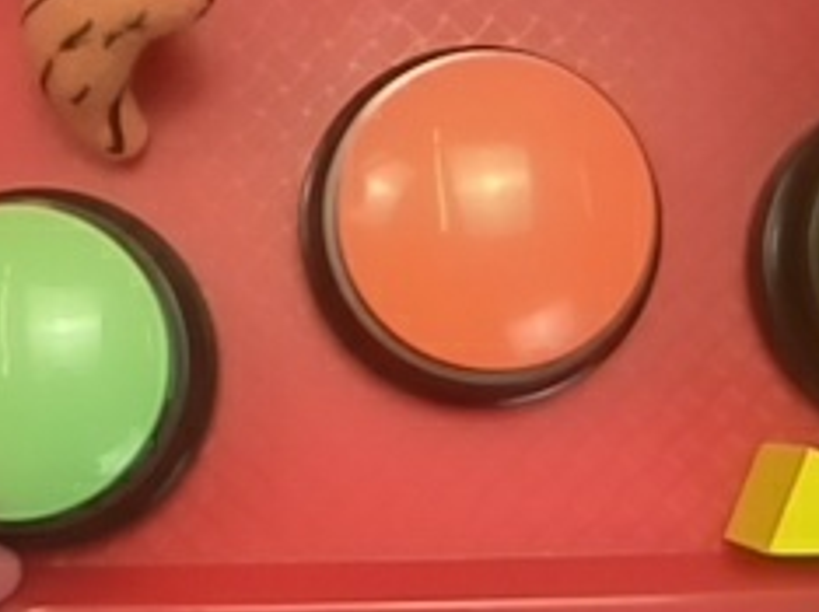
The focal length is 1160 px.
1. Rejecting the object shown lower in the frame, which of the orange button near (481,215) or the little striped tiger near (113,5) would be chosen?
the little striped tiger
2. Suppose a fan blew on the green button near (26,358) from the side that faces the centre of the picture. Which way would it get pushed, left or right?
left
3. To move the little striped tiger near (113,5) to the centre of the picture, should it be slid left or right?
right
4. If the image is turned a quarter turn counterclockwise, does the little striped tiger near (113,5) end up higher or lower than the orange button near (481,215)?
lower
